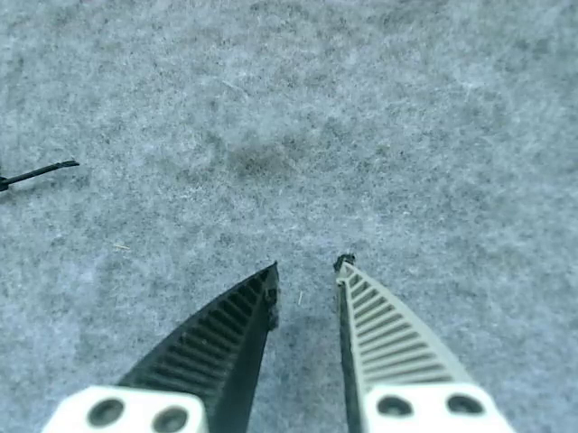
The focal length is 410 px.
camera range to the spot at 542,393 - 119 millimetres
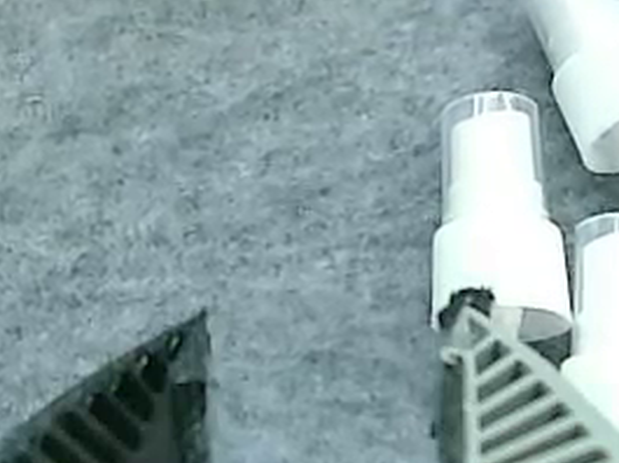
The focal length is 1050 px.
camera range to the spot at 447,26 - 216 millimetres
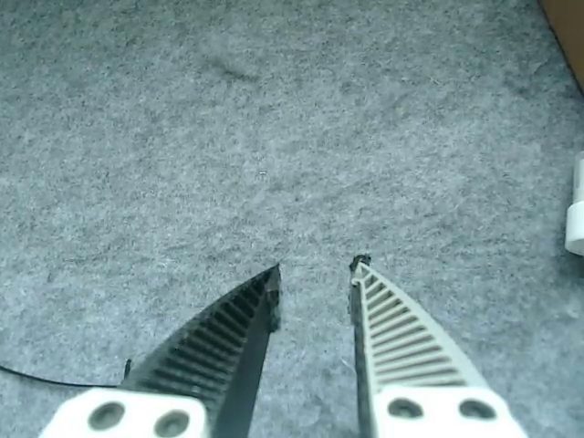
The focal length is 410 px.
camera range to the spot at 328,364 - 175 millimetres
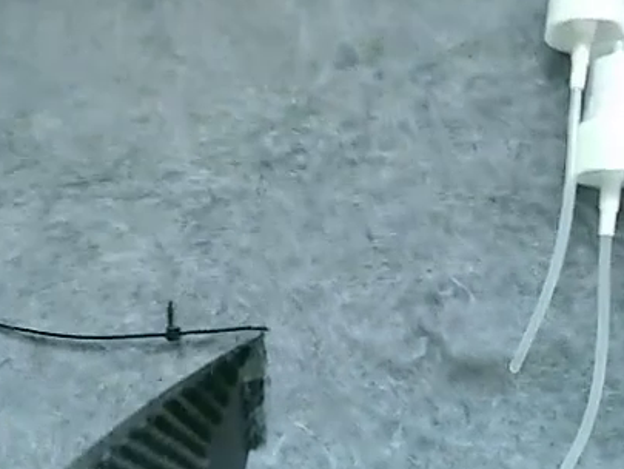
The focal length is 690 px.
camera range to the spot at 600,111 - 211 millimetres
